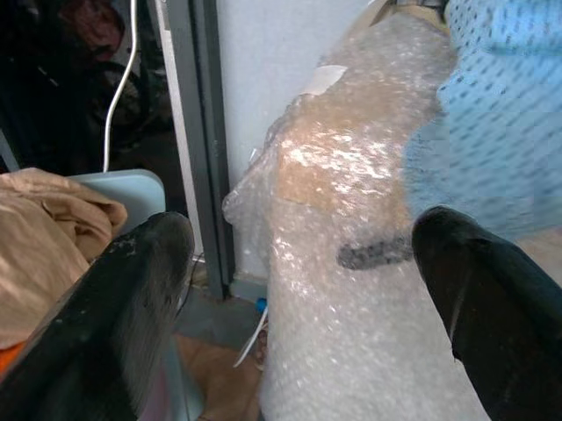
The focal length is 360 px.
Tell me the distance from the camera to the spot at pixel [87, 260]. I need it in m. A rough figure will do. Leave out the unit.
0.39
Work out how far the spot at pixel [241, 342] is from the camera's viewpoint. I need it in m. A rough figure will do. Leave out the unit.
0.94
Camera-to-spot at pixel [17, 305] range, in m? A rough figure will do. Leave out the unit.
0.31
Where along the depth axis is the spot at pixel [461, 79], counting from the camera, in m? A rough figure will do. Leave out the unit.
0.16
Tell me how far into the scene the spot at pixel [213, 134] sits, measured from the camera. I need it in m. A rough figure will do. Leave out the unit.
0.79
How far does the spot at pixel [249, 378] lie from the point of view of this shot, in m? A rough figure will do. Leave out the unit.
0.89
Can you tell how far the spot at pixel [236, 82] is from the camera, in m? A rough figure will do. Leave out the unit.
0.76
